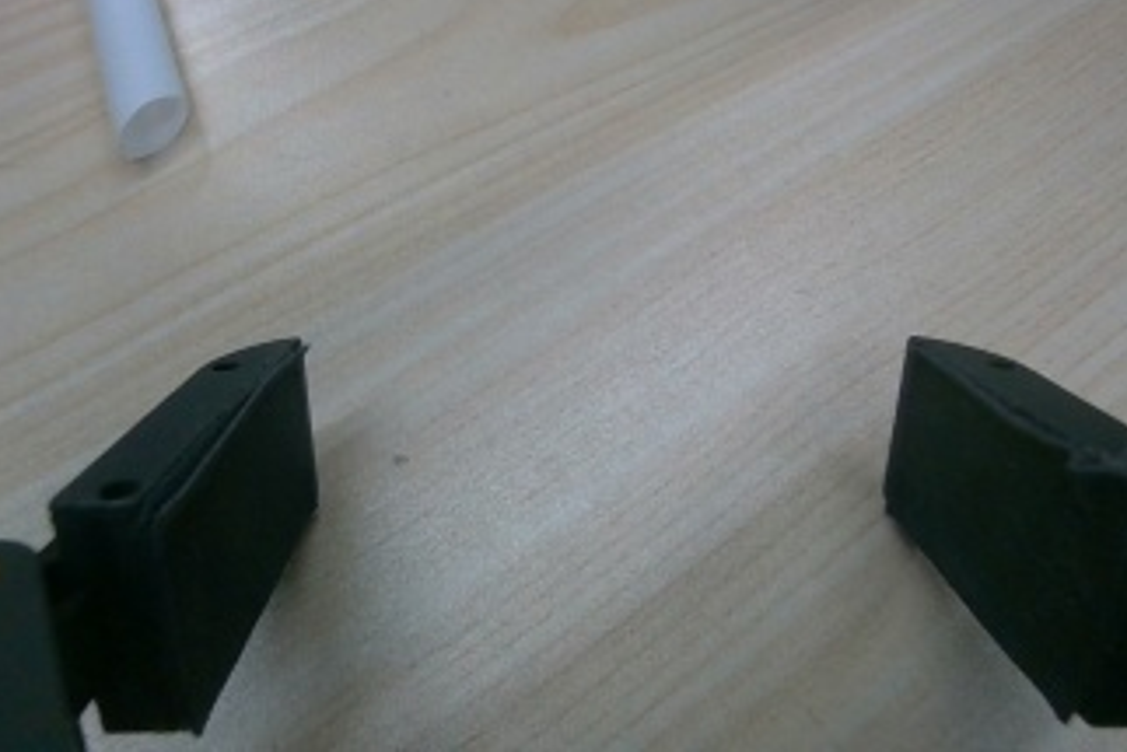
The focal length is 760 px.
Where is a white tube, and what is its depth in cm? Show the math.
Position in the image: (141, 85)
Opposite edges: (97, 38), (162, 25)
Size in pixels = √((162 − 97)² + (38 − 25)²) = 66 px
True size ≈ 1.1 cm
Distance from the camera = focal length × true size ÷ size in pixels = 760 × 1.1 ÷ 66 = 12.7 cm
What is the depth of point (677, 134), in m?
0.135
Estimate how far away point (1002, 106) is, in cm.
14.0
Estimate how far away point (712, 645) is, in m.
0.093
